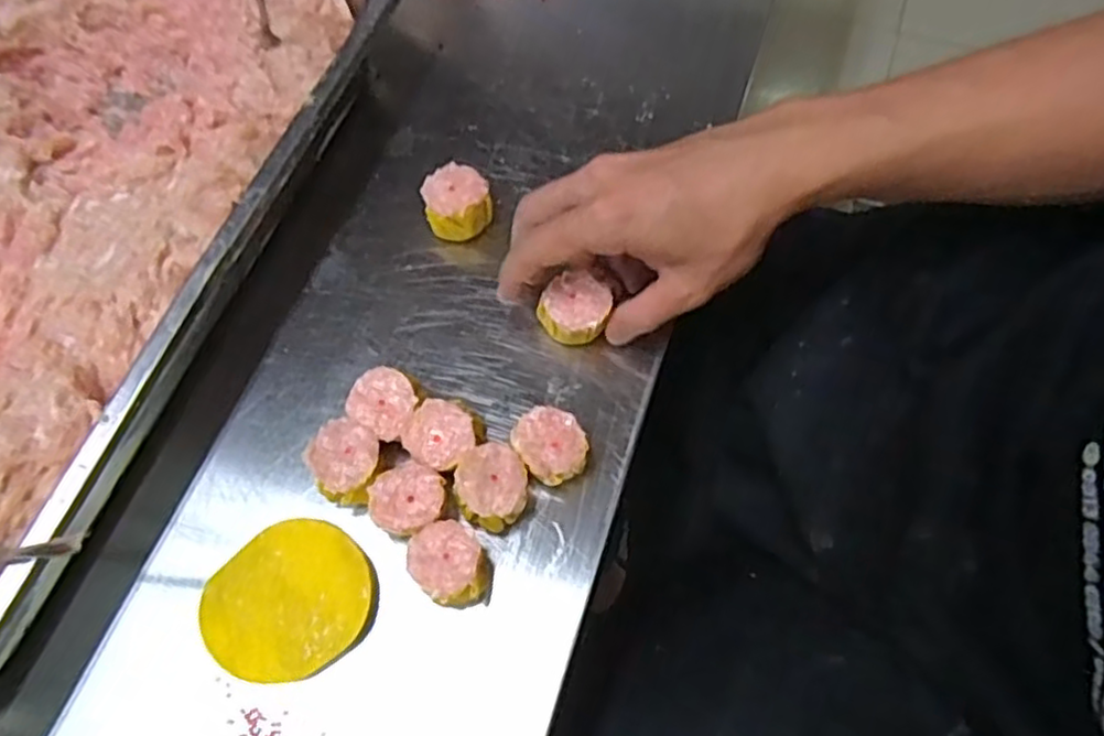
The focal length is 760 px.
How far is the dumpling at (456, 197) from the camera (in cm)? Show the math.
Edge pixels: (455, 161), (455, 243)
Real size ~ 5.0 cm
Size in pixels = 243 - 161 = 82 px
Distance from the camera = focal length * real size / size in pixels = 760 * 5.0 / 82 = 46.3 cm
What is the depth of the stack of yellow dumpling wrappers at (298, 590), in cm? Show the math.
Edge pixels: (200, 601), (376, 601)
Real size ~ 8.8 cm
Size in pixels = 376 - 200 = 176 px
Distance from the camera = focal length * real size / size in pixels = 760 * 8.8 / 176 = 38.0 cm
